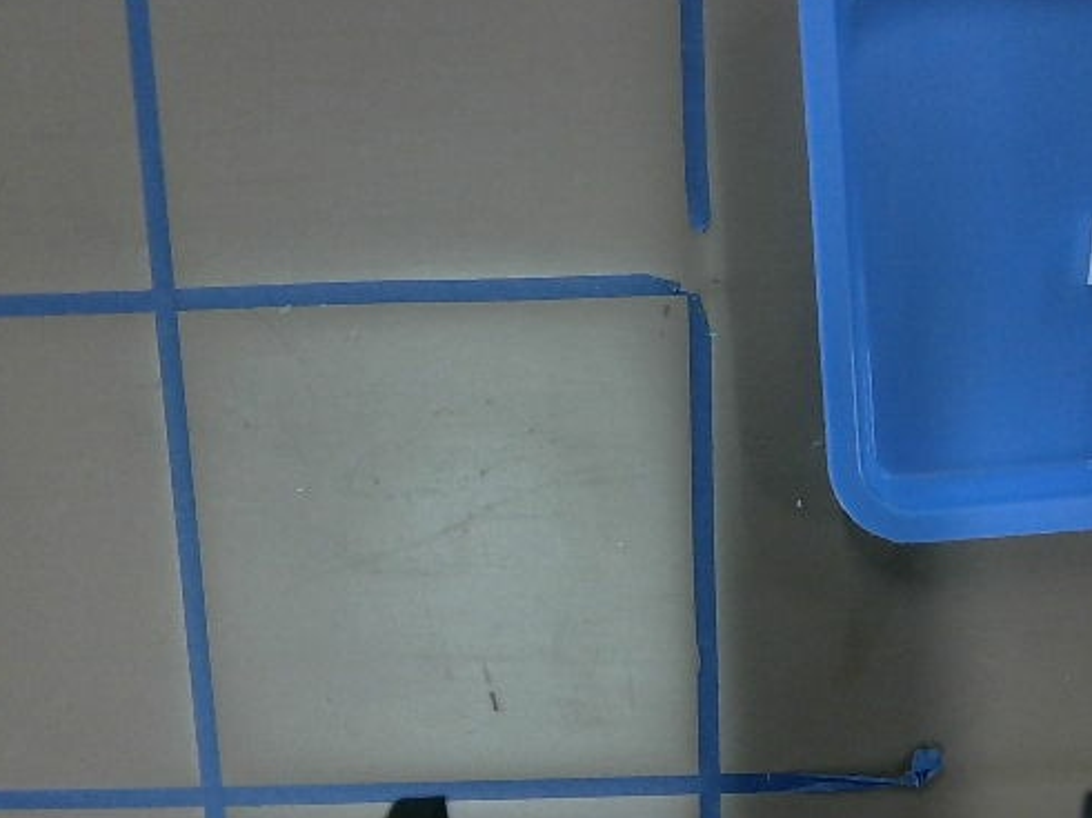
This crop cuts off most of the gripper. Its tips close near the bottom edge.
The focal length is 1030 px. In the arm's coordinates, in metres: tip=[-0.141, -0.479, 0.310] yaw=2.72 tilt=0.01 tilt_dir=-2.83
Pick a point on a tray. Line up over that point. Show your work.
Tray: at (1019, 74)
Going straight down, the gripper lands at: (717, 486)
Offset right in the image ≈ 0.135 m
Offset up in the image ≈ 0.181 m
Image right, in the arm's axes = (cos(yaw), sin(yaw)) = (cos(2.72), sin(2.72)) = (-0.912, 0.409)
Image up, in the arm's axes = (-sin(yaw), cos(yaw)) = (-0.409, -0.912)
Move = offset right × image right + offset up × image up = 0.135 × (-0.912, 0.409) + 0.181 × (-0.409, -0.912) = (-0.197, -0.110) m
New position = tip + move = (-0.141, -0.479) + (-0.197, -0.110) = (-0.338, -0.589) m
Length of the move = √((-0.197)² + (-0.110)²) = 0.226 m
Lined up already (within 0.02 m)? 0.226 ≥ 0.02, so no
